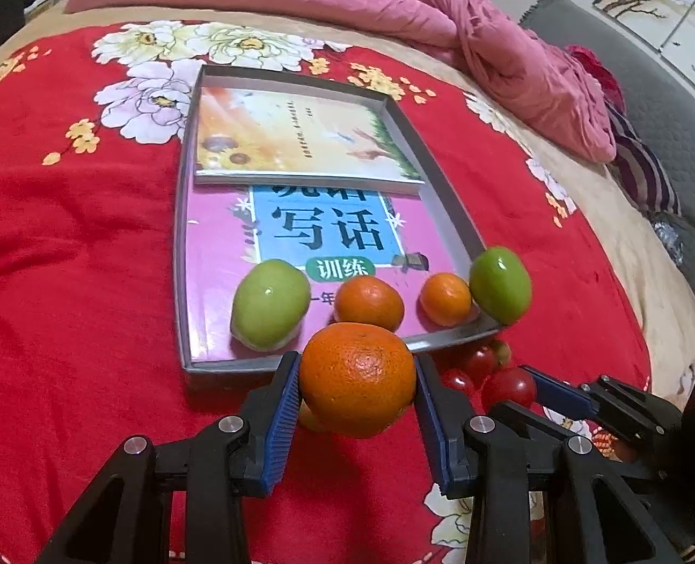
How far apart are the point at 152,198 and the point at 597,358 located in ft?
1.464

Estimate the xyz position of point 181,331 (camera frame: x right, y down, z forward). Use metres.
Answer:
(-0.077, 0.023, 0.139)

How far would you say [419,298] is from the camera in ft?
0.792

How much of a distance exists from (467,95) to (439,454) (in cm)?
61.5

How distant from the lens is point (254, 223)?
0.221 meters

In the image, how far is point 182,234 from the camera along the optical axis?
185mm

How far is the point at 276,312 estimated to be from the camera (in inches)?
6.14

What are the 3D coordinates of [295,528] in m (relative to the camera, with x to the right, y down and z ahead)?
(-0.028, 0.129, 0.136)

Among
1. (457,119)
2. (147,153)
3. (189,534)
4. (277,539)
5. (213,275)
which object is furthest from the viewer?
(457,119)

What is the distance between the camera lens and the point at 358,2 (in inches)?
20.30

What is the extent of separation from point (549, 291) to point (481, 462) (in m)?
0.306

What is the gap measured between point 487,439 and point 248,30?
53.5cm

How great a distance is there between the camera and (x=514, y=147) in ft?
1.471

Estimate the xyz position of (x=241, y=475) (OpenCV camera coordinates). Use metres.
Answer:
(-0.026, 0.047, 0.067)

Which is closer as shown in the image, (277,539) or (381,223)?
(277,539)

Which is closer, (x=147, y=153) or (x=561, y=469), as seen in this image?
(x=561, y=469)

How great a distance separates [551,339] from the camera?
27.1cm

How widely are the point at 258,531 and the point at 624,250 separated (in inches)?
27.82

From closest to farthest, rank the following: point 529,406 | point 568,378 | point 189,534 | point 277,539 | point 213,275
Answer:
point 189,534
point 277,539
point 529,406
point 213,275
point 568,378

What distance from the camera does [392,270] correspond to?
0.805 ft

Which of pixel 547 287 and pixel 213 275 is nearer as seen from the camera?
pixel 213 275

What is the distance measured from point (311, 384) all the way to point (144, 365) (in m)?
0.106

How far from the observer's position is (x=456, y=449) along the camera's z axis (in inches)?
2.84
